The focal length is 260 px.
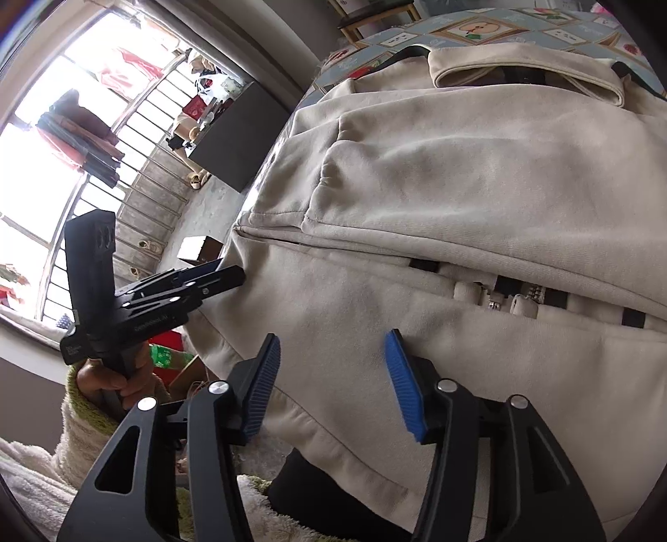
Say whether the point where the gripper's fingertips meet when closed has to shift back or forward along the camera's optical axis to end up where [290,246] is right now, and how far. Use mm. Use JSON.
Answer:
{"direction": "forward", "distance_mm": 62}

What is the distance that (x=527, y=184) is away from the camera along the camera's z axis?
97 millimetres

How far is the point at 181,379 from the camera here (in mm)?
878

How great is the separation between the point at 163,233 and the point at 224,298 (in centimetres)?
228.0

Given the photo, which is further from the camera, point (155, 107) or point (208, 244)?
point (155, 107)

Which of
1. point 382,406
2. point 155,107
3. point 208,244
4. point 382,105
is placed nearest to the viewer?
point 382,406

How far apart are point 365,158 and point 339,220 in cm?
5.0

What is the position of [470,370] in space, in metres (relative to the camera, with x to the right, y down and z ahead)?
(0.062, 0.042, 0.096)

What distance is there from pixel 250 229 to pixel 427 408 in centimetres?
20.1

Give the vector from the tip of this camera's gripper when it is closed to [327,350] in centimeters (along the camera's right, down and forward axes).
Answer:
(-0.3, 0.6, 1.3)

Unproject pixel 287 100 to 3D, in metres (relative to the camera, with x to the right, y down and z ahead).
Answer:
(-0.257, -1.042, 1.255)

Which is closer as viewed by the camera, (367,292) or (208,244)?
(367,292)

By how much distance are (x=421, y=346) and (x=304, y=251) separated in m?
0.104

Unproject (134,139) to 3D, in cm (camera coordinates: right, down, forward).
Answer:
(-171.1, -120.1, 151.7)

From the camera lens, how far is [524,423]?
5.2 centimetres

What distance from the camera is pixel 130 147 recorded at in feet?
4.980

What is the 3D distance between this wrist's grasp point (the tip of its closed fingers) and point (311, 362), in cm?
2.4

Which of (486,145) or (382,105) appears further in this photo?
(382,105)

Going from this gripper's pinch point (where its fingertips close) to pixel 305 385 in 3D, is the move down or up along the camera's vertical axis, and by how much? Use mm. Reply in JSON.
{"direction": "down", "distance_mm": 28}

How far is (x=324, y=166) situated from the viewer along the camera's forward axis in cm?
18.1

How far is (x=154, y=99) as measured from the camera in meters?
1.497

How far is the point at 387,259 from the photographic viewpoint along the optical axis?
0.142m

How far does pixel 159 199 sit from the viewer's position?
6.114ft

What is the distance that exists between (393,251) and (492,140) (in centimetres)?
9.5

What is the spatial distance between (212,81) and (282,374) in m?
1.557

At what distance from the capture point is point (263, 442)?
0.747 meters

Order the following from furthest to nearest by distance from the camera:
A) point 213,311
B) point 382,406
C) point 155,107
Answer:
point 155,107 > point 213,311 > point 382,406
